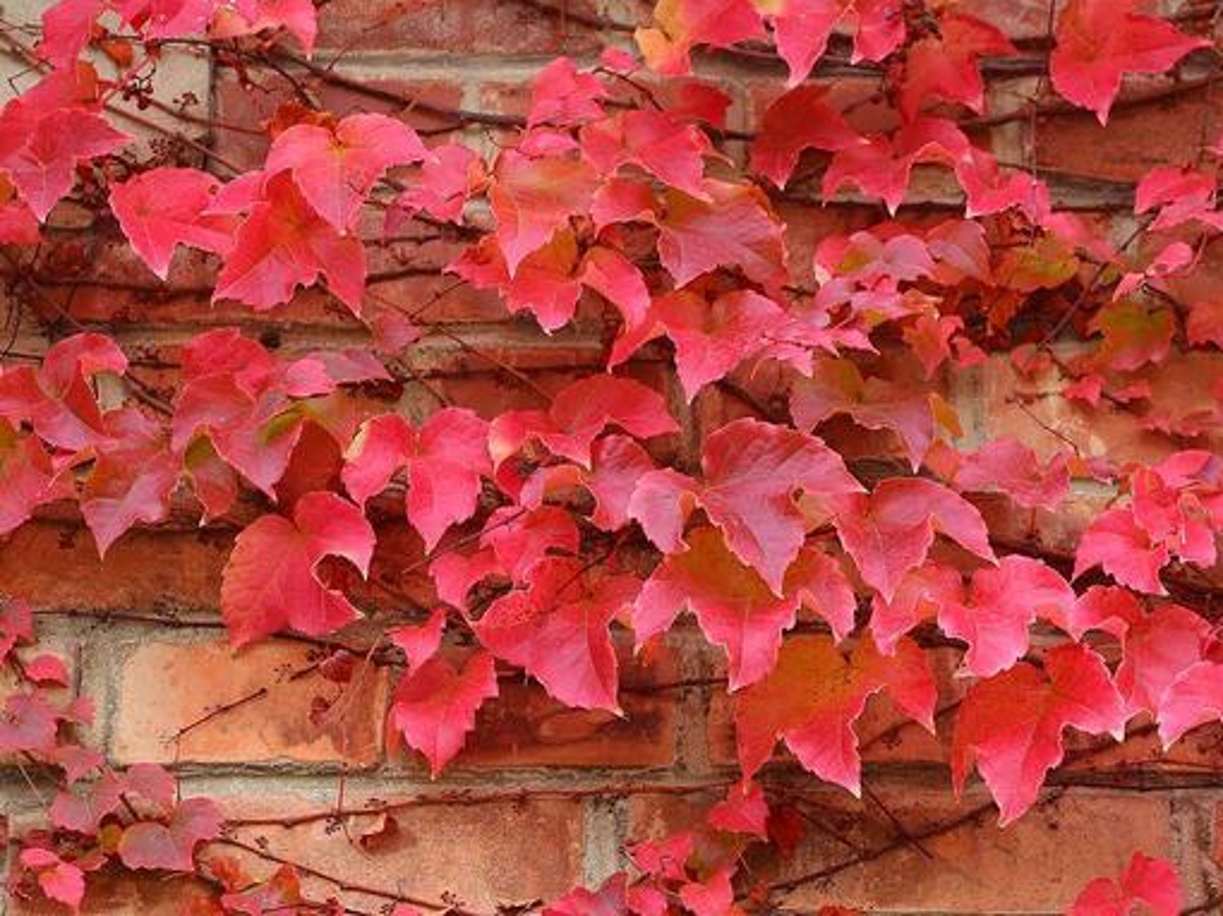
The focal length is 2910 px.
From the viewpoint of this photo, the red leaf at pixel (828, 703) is 1.35 metres away.
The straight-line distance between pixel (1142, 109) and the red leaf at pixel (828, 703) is 0.36 metres.
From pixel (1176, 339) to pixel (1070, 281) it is 0.06 metres.
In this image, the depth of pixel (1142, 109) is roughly 1.49 metres.
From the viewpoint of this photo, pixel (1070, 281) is 1.48 metres away.
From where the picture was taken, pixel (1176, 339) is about 1.47 metres away.
